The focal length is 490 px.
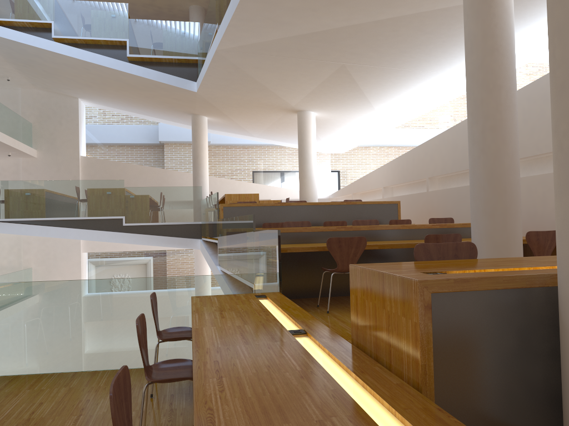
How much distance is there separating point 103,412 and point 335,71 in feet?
21.8

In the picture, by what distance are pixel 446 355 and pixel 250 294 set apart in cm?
258

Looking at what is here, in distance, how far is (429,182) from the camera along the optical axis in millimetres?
9286

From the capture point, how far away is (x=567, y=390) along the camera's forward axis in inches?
64.0

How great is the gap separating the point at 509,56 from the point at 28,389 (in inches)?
189

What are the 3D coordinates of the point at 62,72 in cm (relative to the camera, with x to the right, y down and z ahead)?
(-525, -333, 1166)

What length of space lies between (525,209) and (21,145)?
11973mm

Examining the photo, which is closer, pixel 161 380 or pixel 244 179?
pixel 161 380

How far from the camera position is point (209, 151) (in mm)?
15363

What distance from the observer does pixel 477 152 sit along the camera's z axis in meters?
4.41

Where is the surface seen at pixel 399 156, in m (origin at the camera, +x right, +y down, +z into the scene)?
(2.46, -1.22, 10.51)

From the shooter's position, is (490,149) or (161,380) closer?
(161,380)

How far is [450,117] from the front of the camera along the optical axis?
8694mm

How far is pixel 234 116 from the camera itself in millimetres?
12750

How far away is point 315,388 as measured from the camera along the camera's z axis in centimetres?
175

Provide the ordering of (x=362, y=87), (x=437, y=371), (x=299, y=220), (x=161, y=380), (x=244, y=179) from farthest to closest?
(x=244, y=179)
(x=362, y=87)
(x=299, y=220)
(x=161, y=380)
(x=437, y=371)

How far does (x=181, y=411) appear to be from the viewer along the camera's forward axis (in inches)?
125

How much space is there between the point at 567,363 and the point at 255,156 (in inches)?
564

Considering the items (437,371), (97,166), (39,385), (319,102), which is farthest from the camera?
(97,166)

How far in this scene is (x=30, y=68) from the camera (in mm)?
11998

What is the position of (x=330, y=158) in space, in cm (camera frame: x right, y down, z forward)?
(151, -176, 1602)

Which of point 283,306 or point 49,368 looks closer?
point 283,306

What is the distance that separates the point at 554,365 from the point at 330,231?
3795 millimetres
